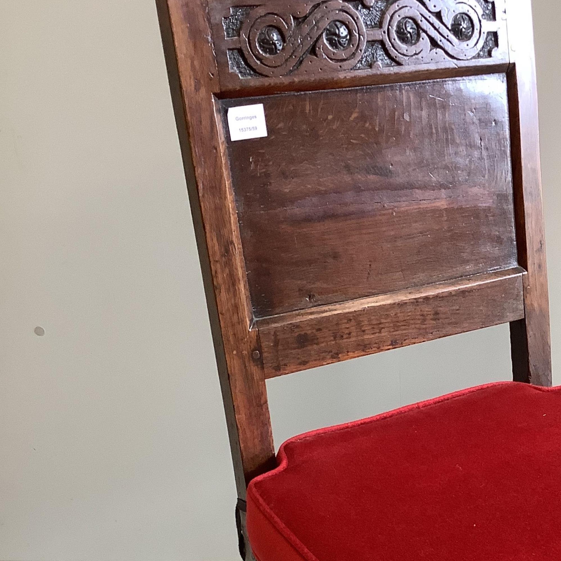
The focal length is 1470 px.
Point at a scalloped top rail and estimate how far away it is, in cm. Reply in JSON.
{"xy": [357, 16], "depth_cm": 152.9}
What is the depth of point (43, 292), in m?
2.011
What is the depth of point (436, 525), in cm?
144.4
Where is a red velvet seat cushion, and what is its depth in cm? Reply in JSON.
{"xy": [495, 534], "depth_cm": 143.2}
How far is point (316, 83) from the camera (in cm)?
152.6
